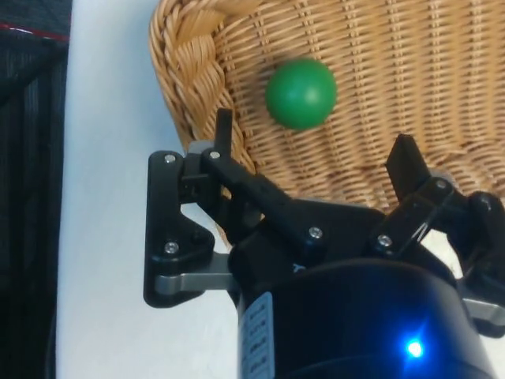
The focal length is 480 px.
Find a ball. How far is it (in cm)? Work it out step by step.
Location: (301, 94)
Edge pixels: (265, 94), (336, 94)
Size in pixels = 336 - 265 = 71 px
Actual size ~ 4.0 cm
Distance = focal length * actual size / size in pixels = 480 * 4.0 / 71 = 27.0 cm
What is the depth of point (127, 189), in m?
0.377
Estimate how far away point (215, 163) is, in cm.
17.5
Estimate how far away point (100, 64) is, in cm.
32.4
